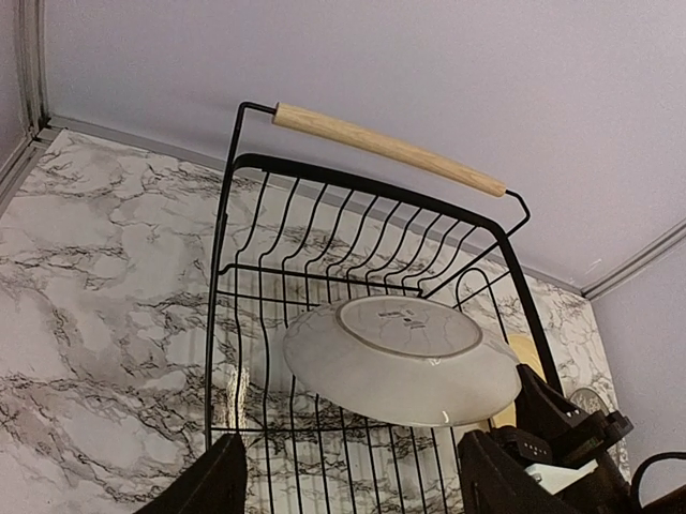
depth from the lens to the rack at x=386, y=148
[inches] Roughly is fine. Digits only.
12

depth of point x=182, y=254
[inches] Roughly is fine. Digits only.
14

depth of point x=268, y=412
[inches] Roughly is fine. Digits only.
13

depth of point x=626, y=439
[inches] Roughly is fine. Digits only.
23

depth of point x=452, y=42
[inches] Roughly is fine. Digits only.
14

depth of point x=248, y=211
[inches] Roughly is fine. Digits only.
17

